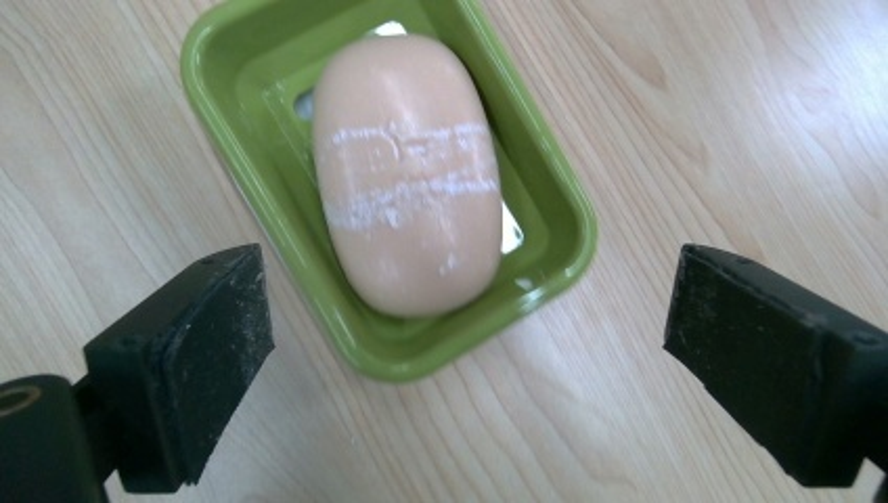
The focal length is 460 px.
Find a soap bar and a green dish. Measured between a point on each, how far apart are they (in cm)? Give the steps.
Soap bar: pixel (405, 158), depth ≈ 12.6 cm
Green dish: pixel (260, 47), depth ≈ 14.9 cm
Offset across the image ≈ 6.4 cm
Depth offset = 14.9 − 12.6 = 2.3 cm
Total distance = √(offset across the image² + depth offset²) = √(6.4² + 2.3²) = 6.8 cm
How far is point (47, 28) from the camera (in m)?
0.164
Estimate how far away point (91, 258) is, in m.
0.164
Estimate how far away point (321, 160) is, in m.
0.128
